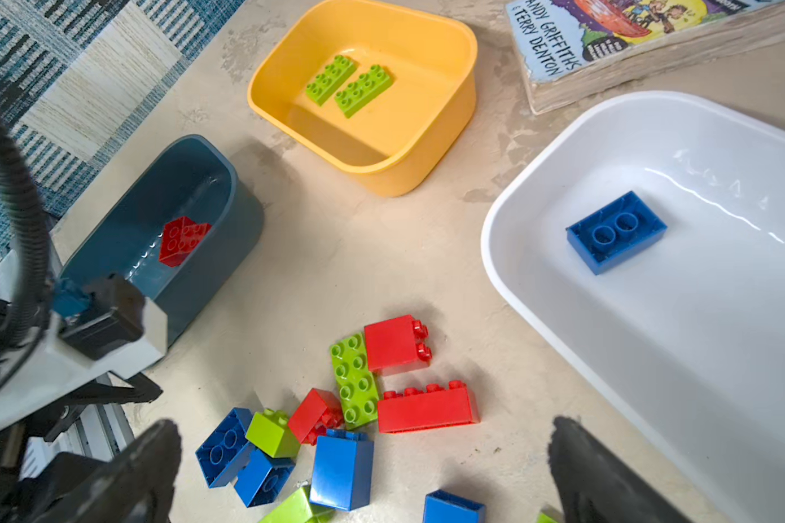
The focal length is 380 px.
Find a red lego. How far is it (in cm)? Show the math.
Location: (433, 409)
Edge pixels: (378, 413), (474, 400)
Size in pixels = sqrt((474 - 378)^2 + (413 - 400)^2) = 97 px
Physical size: about 6.7 cm
Distance from the camera = focal length * physical size / size in pixels = 380 * 6.7 / 97 = 26.2 cm
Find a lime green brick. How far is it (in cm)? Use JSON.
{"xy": [358, 392], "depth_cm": 30.3}
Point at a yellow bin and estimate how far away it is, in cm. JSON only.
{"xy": [354, 26], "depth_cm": 46.2}
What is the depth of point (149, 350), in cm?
21.6
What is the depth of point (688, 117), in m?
0.240
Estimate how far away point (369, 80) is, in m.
0.440
